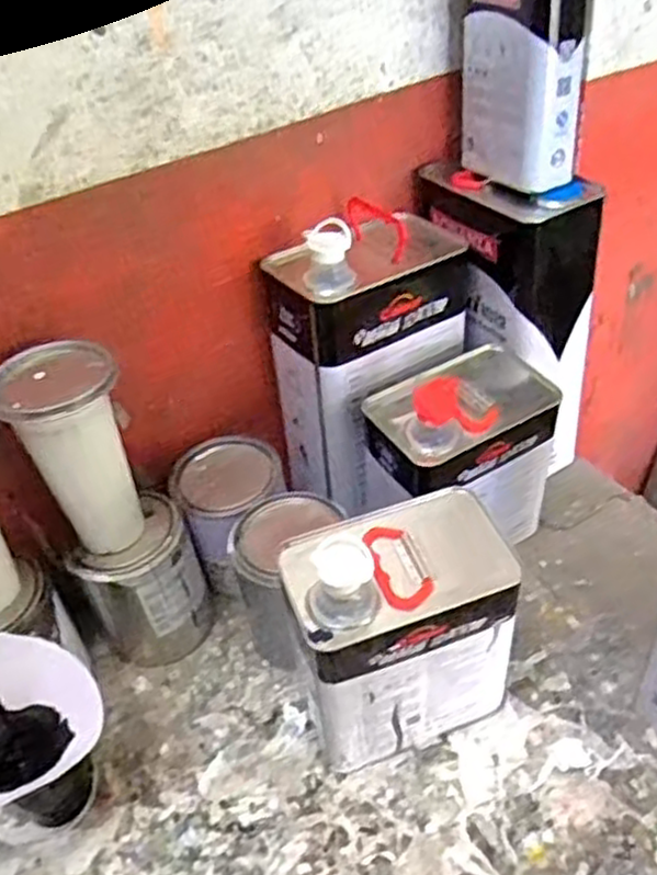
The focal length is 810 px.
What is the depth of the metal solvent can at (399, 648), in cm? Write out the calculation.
Edge pixels: (296, 648), (520, 575)
Physical size ≈ 19.0 cm
Size in pixels = √((520 - 296)² + (648 - 575)²) = 236 px
Depth = focal length · physical size / size in pixels = 810 · 19.0 / 236 = 65.2 cm
